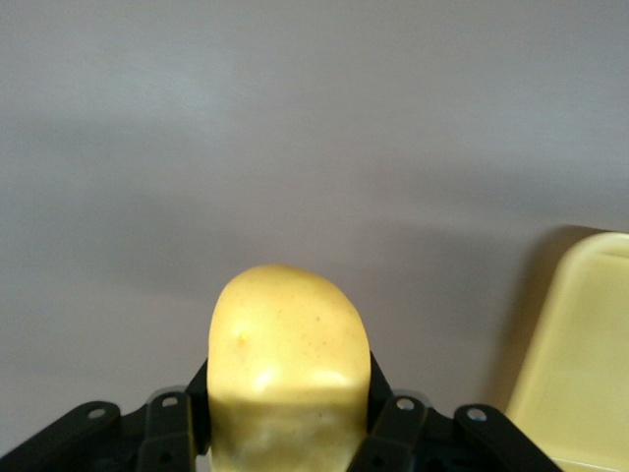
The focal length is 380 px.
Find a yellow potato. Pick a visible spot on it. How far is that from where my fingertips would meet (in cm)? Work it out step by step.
Where the fingertips would meet: pixel (293, 384), depth ~ 16.4 cm
Yellow potato: pixel (289, 368), depth ~ 10.7 cm
Forward = object depth - fingertip depth = 10.7 - 16.4 = -5.7 cm
Right of the fingertips ~ 0.2 cm
Down from the fingertips ~ -2.6 cm
Total distance = sqrt(forward**2 + right**2 + down**2) = sqrt((-5.7)**2 + 0.2**2 + (-2.6)**2) = 6.3 cm
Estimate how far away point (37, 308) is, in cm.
39.4
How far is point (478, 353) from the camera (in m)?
0.349
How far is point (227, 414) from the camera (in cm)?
11.1
